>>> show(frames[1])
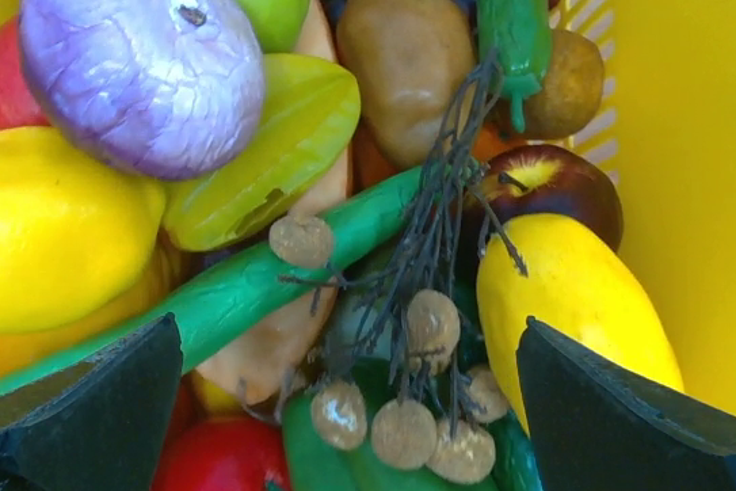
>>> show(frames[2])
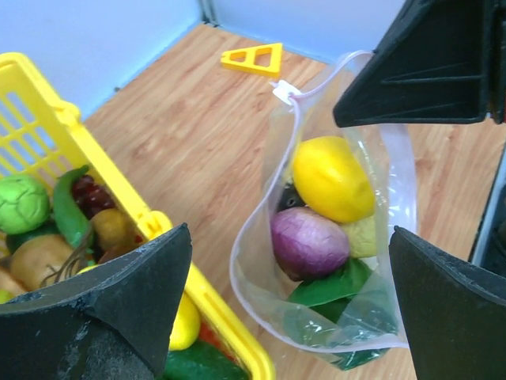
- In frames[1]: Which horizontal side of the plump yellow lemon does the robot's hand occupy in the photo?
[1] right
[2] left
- 1
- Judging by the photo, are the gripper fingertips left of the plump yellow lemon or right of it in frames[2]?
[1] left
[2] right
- 1
